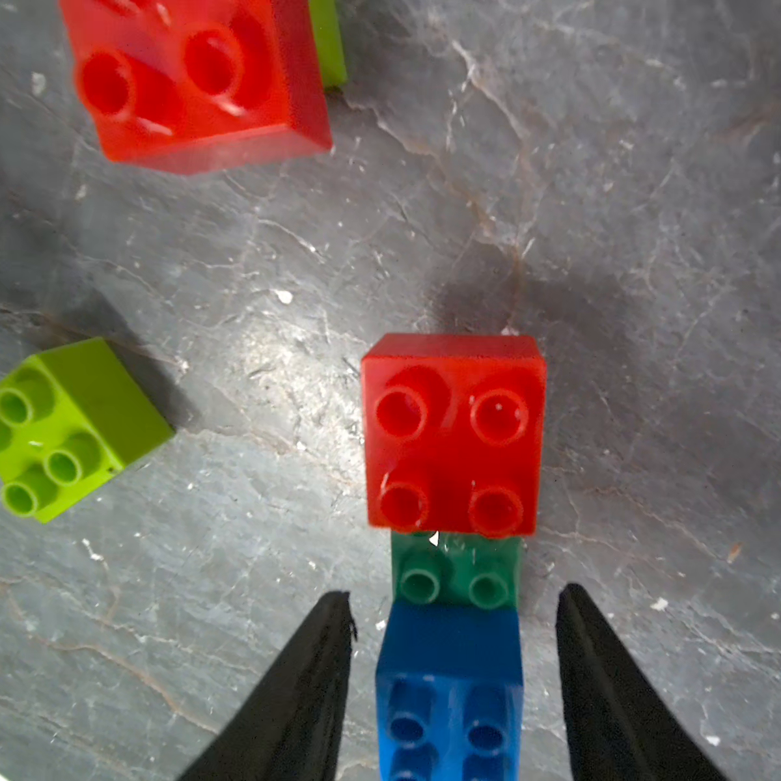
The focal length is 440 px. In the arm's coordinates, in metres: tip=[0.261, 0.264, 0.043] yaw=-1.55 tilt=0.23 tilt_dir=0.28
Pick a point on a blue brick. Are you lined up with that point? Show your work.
Blue brick: pixel (452, 662)
Spot straight below the gripper: (451, 630)
Offset right in the picture ≈ 0.001 m
Offset up in the picture ≈ -0.004 m
Picture right, in the arm's axes = (cos(yaw), sin(yaw)) = (cos(-1.55), sin(-1.55)) = (0.021, -1.000)
Picture up, in the arm's axes = (-sin(yaw), cos(yaw)) = (1.000, 0.021)
Move = offset right × picture right + offset up × picture up = 0.001 × (0.021, -1.000) + (-0.004) × (1.000, 0.021) = (-0.004, -0.001) m
New position = tip + move = (0.261, 0.264) + (-0.004, -0.001) = (0.257, 0.263) m
Length of the move = √((-0.004)² + (-0.001)²) = 0.004 m
Lined up (within 0.02 m)? 0.004 < 0.02, so yes
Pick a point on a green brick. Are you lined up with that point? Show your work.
Green brick: pixel (61, 427)
Spot straight below the gripper: (451, 630)
Offset right in the picture ≈ -0.094 m
Offset up in the picture ≈ 0.036 m
Picture right, in the arm's axes = (cos(yaw), sin(yaw)) = (cos(-1.55), sin(-1.55)) = (0.021, -1.000)
Picture up, in the arm's axes = (-sin(yaw), cos(yaw)) = (1.000, 0.021)
Move = offset right × picture right + offset up × picture up = -0.094 × (0.021, -1.000) + 0.036 × (1.000, 0.021) = (0.034, 0.095) m
New position = tip + move = (0.261, 0.264) + (0.034, 0.095) = (0.295, 0.359) m
Length of the move = √(0.034² + 0.095²) = 0.101 m
Lined up (within 0.02 m)? 0.101 ≥ 0.02, so no
